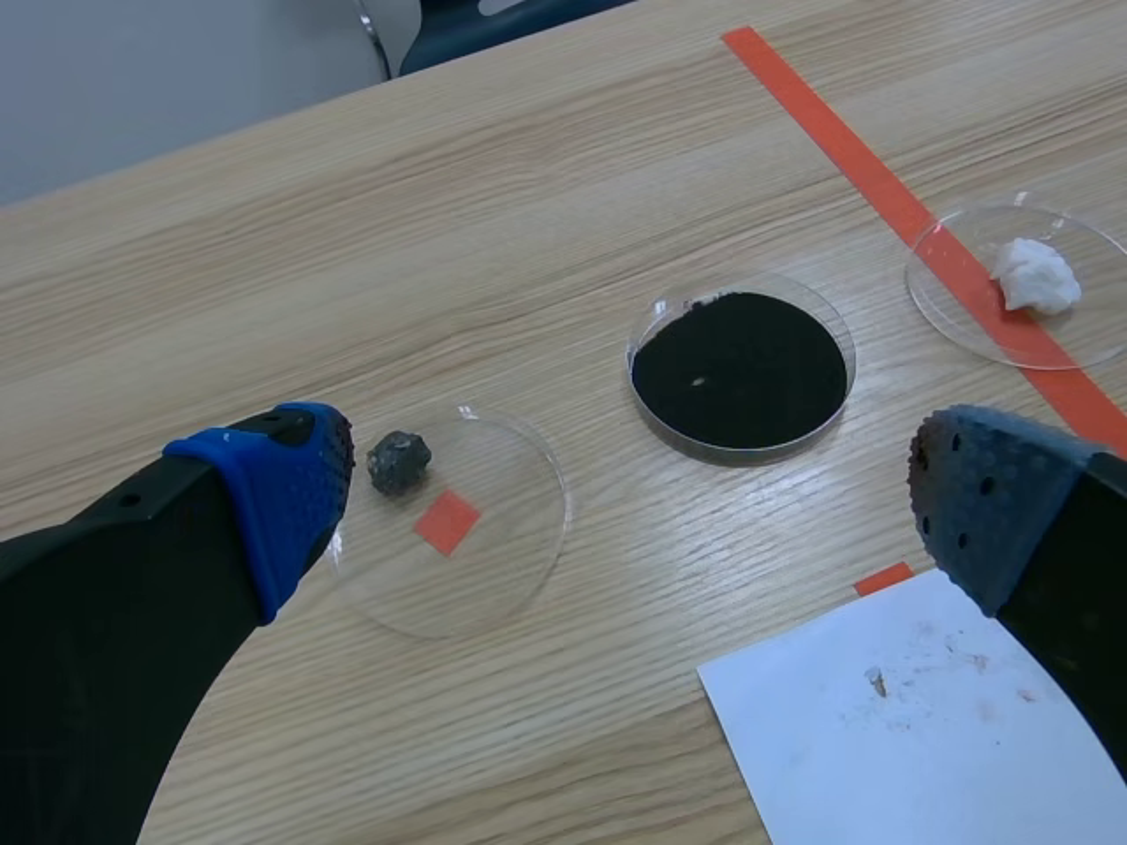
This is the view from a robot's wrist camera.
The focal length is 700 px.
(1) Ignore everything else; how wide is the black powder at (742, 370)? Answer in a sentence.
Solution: The black powder at (742, 370) is approximately 8.3 cm in width.
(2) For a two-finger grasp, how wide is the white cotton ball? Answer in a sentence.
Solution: The white cotton ball is approximately 2.5 cm in width.
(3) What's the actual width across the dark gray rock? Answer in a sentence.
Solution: To fit around the dark gray rock, the fingers should spread 2.4 cm.
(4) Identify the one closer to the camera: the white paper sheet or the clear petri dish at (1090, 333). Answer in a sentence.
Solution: Of the white paper sheet and the clear petri dish at (1090, 333), the one in front from the camera's view is the white paper sheet.
